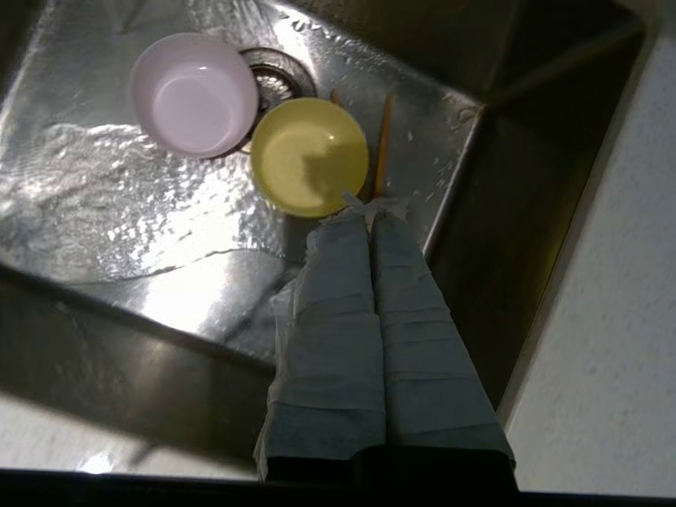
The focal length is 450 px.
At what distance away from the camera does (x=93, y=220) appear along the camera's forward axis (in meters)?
0.460

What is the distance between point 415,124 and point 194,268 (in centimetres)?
29.7

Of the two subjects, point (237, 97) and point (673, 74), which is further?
point (237, 97)

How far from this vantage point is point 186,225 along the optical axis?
479 millimetres

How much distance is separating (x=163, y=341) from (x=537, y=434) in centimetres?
35.5

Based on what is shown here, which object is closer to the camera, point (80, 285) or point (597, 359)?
point (597, 359)

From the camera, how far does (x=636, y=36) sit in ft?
1.145

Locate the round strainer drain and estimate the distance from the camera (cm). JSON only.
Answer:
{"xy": [276, 81], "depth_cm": 49.3}

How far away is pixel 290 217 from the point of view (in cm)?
50.0

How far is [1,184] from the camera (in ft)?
1.452

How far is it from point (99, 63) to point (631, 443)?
0.586 meters

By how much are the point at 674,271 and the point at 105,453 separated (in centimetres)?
41.0

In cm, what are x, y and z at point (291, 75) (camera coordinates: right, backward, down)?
(-5.3, -49.6, -19.6)

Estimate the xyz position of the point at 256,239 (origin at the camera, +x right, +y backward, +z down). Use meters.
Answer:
(-0.090, -0.493, -0.016)

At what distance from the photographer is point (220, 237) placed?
0.485 metres

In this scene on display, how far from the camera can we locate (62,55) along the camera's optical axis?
45.0 cm

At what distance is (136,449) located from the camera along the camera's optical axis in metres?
0.265
